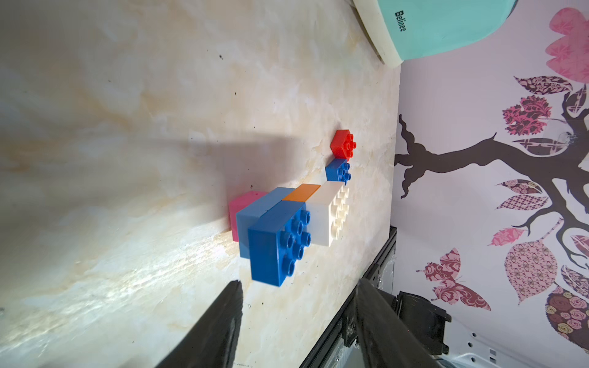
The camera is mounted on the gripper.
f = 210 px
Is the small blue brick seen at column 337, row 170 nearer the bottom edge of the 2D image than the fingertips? no
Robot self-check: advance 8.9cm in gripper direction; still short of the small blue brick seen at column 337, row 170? yes
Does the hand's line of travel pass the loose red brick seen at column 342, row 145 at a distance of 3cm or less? no
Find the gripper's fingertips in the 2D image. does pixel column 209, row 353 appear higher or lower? lower
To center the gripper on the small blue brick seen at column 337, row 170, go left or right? right
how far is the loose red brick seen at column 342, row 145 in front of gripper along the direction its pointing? around 20.9cm
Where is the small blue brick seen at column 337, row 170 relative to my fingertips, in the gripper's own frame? 5.6cm to the right, 3.1cm down, 19.1cm forward
